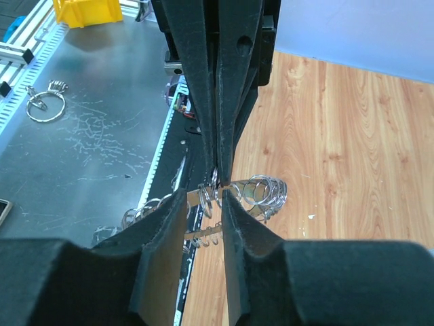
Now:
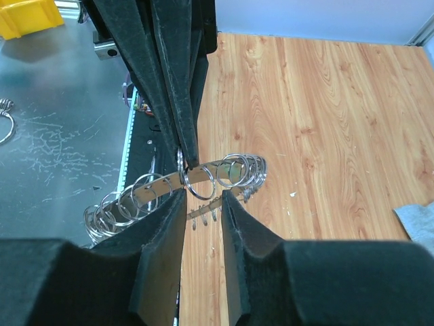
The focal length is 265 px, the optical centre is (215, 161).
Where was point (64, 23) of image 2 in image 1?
[123, 19]
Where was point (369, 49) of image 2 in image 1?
[413, 86]
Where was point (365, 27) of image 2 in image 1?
[411, 64]
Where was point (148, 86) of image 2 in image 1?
moved
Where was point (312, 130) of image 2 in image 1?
[340, 157]
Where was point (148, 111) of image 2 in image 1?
[186, 113]
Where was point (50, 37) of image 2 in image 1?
[108, 31]
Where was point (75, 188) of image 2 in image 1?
[109, 173]
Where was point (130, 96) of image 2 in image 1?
[171, 95]
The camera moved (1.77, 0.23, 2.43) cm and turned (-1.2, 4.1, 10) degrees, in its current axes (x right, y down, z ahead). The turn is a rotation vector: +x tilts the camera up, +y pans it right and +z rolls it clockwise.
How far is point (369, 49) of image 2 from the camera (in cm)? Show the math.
Same point in image 1: (413, 86)
Lens distortion: small
Without the rotation = (413, 86) rotated by (1.2, -4.1, -10) degrees = (371, 53)
Parallax in y = 53 - 49 = 4 px, too small to triangulate
Depth ≈ 77.7 cm
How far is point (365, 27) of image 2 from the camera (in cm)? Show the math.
Same point in image 1: (411, 64)
Lens distortion: small
Without the rotation = (411, 64) rotated by (1.2, -4.1, -10) degrees = (366, 32)
Parallax in y = 32 - 27 = 5 px, too small to triangulate
Depth ≈ 79.6 cm
